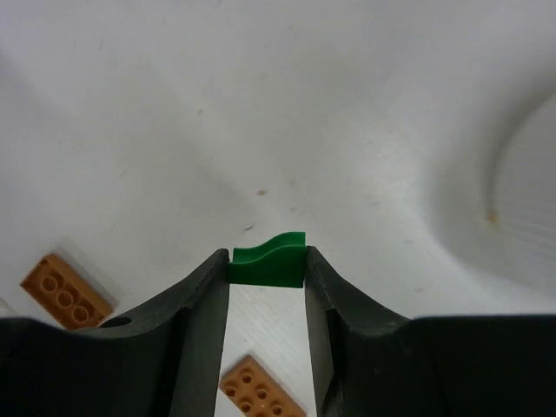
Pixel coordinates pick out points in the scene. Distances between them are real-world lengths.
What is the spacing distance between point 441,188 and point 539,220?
0.068 m

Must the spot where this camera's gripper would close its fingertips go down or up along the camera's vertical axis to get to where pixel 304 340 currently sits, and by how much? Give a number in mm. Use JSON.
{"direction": "down", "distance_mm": 75}

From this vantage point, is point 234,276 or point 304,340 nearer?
point 234,276

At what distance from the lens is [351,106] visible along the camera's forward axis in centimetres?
22.9

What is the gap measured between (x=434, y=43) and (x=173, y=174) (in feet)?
0.641

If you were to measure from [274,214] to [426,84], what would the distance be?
132 mm

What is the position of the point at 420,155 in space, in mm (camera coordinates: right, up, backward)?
(94, 37, -229)

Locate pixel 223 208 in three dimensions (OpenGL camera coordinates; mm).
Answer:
(-40, 1, -244)

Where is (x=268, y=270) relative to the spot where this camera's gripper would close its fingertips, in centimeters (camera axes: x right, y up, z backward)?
(0.1, -0.5, 0.8)

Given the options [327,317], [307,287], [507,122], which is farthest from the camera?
[507,122]

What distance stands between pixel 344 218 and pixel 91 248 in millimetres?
188

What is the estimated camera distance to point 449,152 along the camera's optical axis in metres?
0.227

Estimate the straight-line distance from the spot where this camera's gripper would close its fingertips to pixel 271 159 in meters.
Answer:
0.104

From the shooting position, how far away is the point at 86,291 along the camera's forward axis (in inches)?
9.83

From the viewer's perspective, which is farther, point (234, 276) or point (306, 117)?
point (306, 117)

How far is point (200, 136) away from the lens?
239 mm

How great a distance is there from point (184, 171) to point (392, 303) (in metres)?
0.174

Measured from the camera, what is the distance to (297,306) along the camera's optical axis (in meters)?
0.248

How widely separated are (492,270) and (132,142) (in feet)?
0.875

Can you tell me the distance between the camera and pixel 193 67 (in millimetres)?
234

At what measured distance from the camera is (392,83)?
22.5cm

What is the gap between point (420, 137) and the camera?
22.7 centimetres

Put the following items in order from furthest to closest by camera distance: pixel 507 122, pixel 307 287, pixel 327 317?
1. pixel 507 122
2. pixel 307 287
3. pixel 327 317

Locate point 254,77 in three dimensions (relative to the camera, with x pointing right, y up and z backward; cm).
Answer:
(-1.7, 9.0, -23.1)

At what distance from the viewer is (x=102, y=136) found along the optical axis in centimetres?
24.5

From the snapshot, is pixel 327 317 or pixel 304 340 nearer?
pixel 327 317

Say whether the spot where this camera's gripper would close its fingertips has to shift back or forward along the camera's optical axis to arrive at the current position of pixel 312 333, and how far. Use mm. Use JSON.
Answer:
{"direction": "back", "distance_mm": 37}
